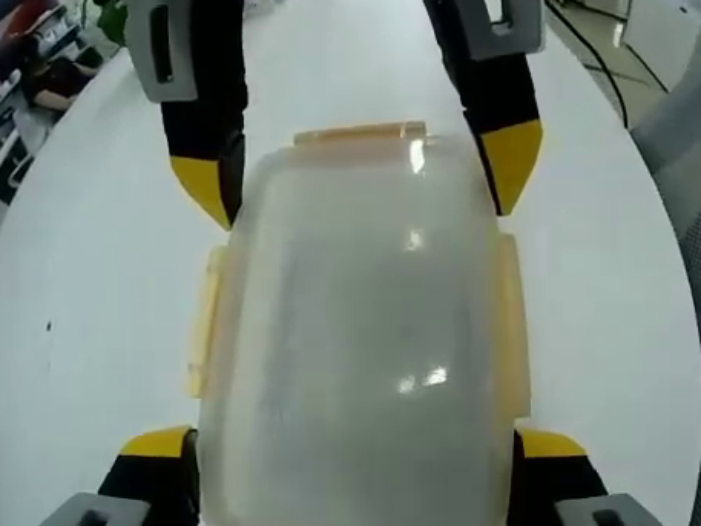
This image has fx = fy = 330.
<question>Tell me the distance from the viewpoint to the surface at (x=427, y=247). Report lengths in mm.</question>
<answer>approximately 152 millimeters</answer>
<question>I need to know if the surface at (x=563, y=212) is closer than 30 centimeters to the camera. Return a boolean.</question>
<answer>true</answer>
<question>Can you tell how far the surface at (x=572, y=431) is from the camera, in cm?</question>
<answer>approximately 12.6 centimeters</answer>
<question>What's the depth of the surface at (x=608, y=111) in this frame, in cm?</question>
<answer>approximately 21.4 centimeters</answer>
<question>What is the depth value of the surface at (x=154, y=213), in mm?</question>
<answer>approximately 266 millimeters</answer>
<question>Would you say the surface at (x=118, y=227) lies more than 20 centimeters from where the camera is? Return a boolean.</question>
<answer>true</answer>
